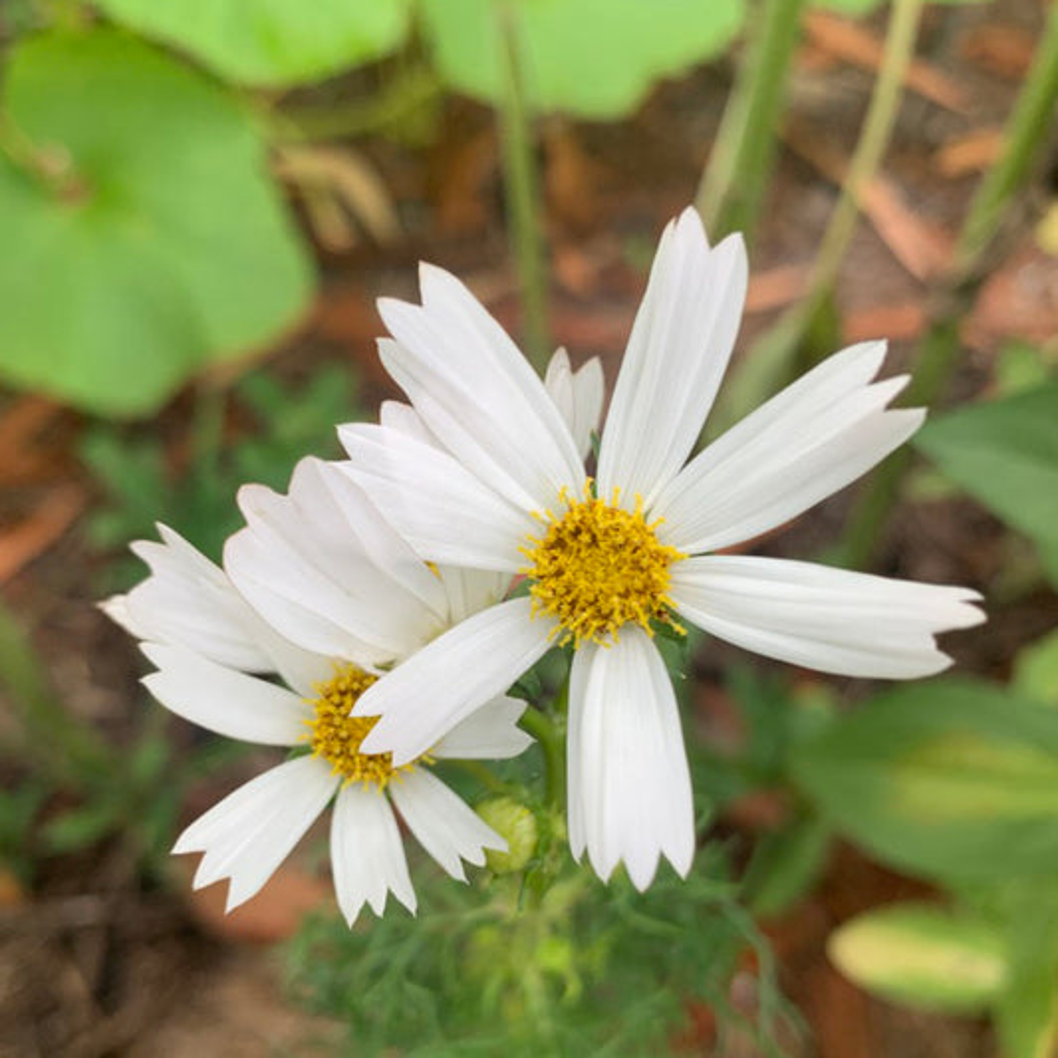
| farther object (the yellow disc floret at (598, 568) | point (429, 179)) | point (429, 179) |
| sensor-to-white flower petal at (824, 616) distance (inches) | 7 |
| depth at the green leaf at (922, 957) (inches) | 11 |
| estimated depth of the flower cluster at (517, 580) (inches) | 7 |
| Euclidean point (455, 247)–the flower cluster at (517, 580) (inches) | 8 |
